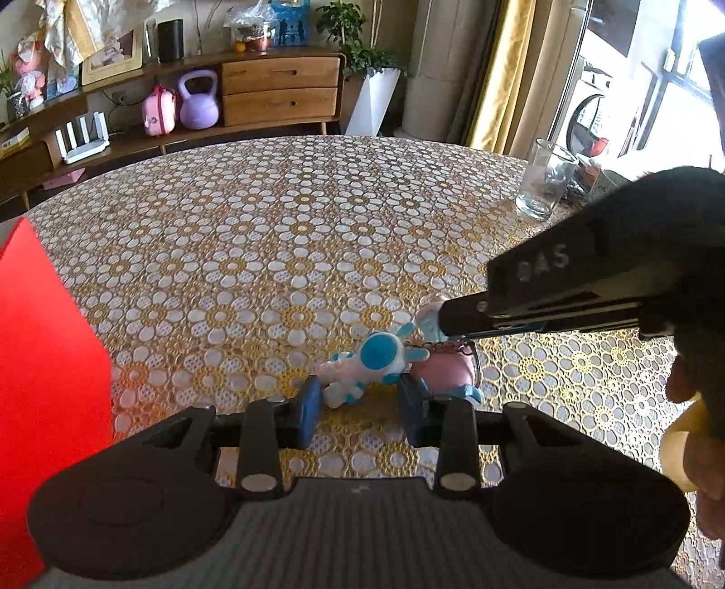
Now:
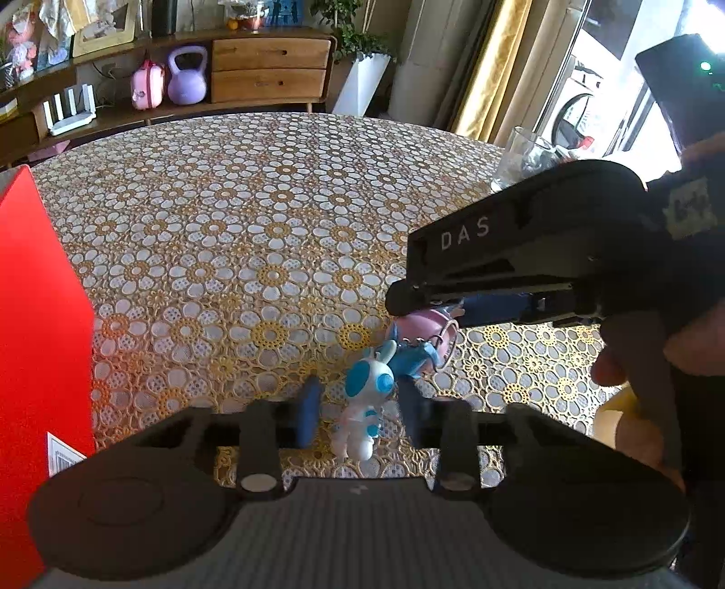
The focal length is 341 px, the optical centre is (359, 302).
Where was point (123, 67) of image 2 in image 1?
[133, 94]
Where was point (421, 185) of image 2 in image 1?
[445, 207]
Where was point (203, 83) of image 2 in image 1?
[215, 106]
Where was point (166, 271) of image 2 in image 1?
[185, 315]
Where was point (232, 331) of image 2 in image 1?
[257, 380]
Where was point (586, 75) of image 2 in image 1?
[595, 75]
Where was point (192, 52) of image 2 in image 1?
[201, 76]
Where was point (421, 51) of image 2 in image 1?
[430, 63]
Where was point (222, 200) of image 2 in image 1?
[239, 235]
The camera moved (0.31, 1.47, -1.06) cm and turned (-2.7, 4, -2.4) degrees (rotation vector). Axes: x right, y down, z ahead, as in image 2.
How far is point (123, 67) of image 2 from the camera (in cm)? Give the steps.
Same point in image 1: (133, 94)
Lens distortion: too large to triangulate
Estimated depth ≈ 101.7 cm
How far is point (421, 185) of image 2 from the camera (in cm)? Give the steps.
Same point in image 1: (445, 207)
Lens distortion: small
Corrected for the turn = (445, 207) rotated by (2.7, -4, 2.4) degrees = (425, 194)
Disparity in y = 194 − 185 = 9 px, too small to triangulate
Estimated depth ≈ 32.2 cm
